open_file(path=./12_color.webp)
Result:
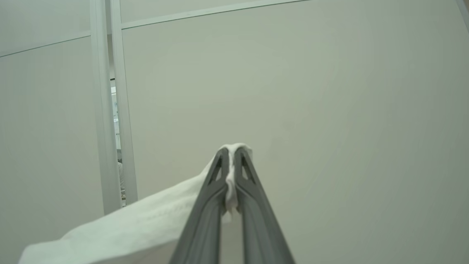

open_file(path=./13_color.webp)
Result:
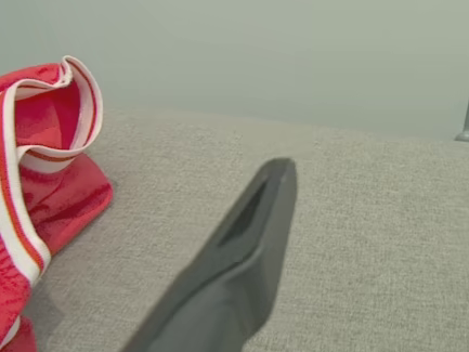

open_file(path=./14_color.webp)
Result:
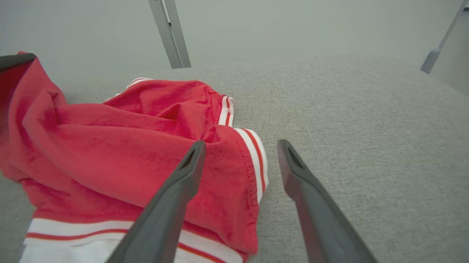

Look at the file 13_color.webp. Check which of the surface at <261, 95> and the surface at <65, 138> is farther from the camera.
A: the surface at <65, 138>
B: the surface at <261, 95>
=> B
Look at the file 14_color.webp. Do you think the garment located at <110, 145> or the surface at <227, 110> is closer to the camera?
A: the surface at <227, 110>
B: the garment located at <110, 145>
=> B
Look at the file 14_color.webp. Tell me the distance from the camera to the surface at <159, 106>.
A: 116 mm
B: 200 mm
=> B
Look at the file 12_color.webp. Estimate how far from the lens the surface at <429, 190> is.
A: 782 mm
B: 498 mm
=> B
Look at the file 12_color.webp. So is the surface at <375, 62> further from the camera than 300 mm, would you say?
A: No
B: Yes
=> B
